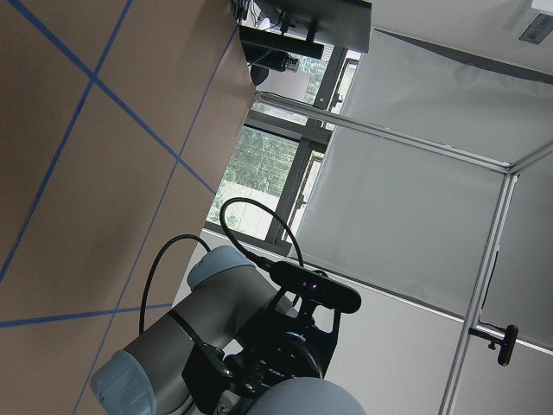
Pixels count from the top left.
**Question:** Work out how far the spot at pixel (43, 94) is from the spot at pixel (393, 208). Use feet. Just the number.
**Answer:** 7.6

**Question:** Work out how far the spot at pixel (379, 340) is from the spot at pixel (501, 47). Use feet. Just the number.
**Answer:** 6.5

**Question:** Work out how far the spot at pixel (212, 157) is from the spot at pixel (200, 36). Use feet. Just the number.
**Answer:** 1.3

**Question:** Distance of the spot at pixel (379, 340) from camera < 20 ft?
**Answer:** Yes.

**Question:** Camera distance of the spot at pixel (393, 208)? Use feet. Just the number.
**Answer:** 8.5

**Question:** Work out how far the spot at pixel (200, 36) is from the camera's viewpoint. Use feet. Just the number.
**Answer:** 3.0

